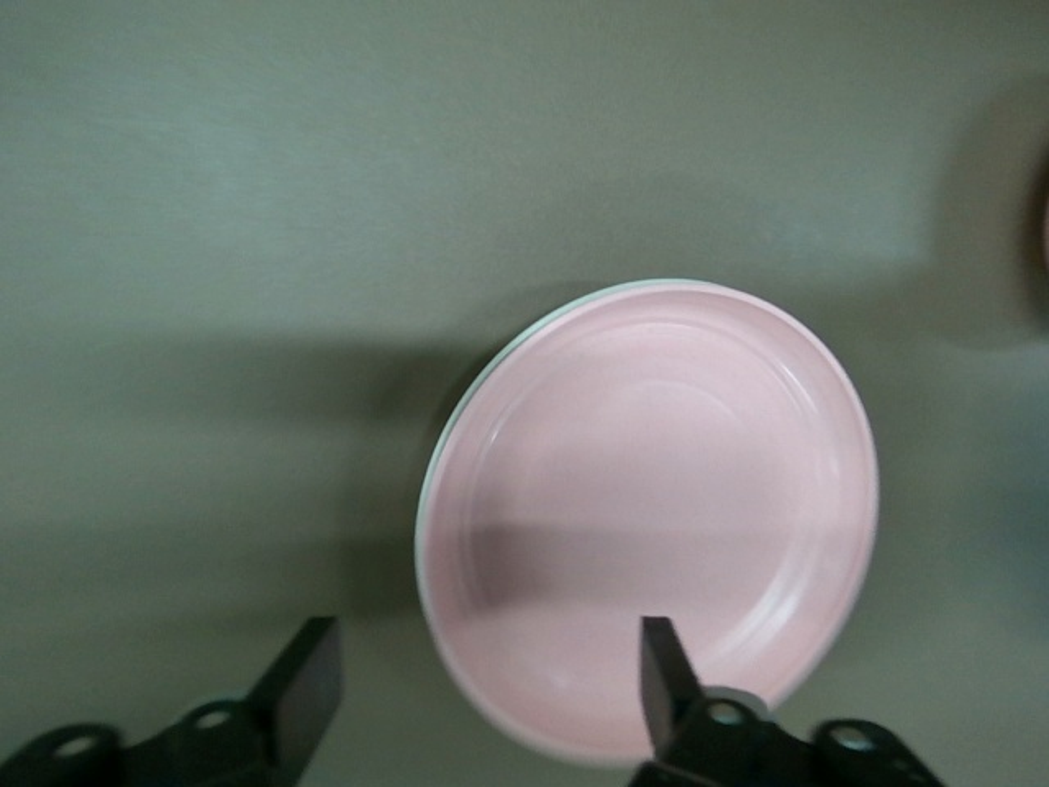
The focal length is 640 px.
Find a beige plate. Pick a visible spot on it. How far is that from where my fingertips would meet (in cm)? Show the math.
Where the fingertips would meet: at (489, 640), depth ~ 16.4 cm
Beige plate: at (431, 509), depth ~ 23.9 cm
Forward = object depth - fingertip depth = 23.9 - 16.4 = 7.5 cm
Right of the fingertips ~ -2.6 cm
Down from the fingertips ~ -2.2 cm
Total distance = sqrt(forward**2 + right**2 + down**2) = sqrt(7.5**2 + (-2.6)**2 + (-2.2)**2) = 8.2 cm
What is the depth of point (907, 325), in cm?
30.5
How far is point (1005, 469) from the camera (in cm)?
34.3
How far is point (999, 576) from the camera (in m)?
0.36
